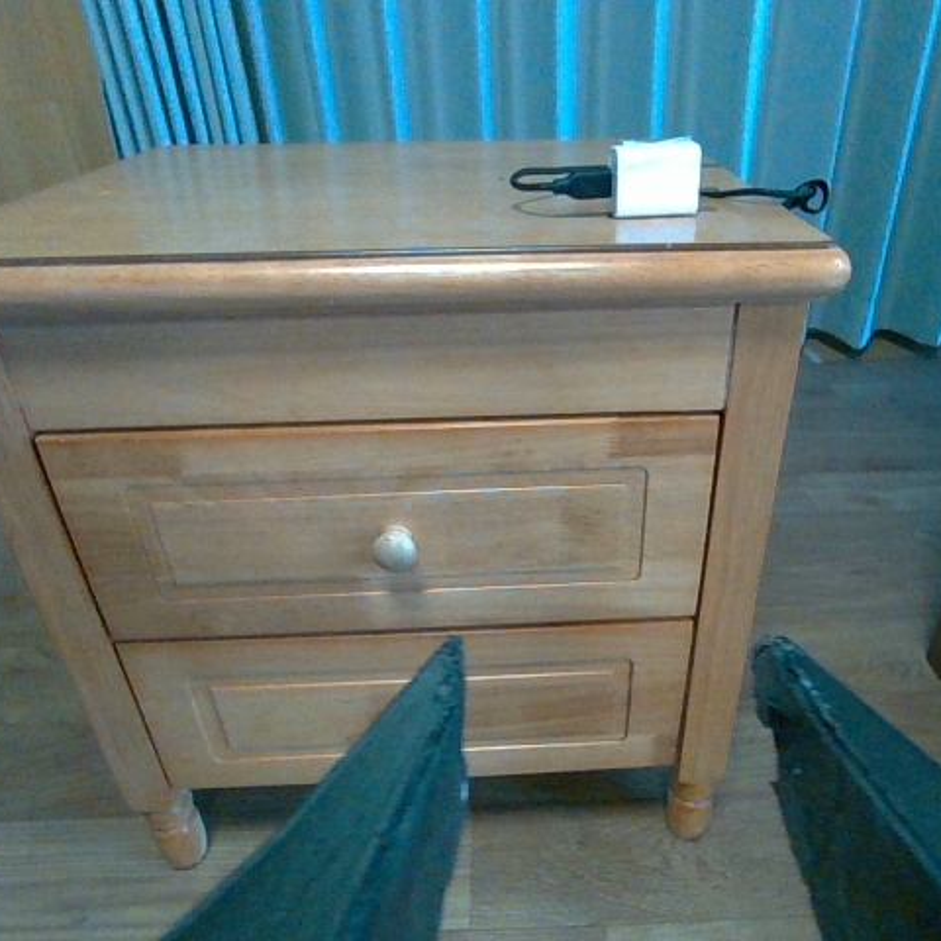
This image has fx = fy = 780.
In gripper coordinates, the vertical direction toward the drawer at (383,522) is down.
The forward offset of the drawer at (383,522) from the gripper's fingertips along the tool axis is 31 cm.
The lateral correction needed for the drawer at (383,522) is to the left.
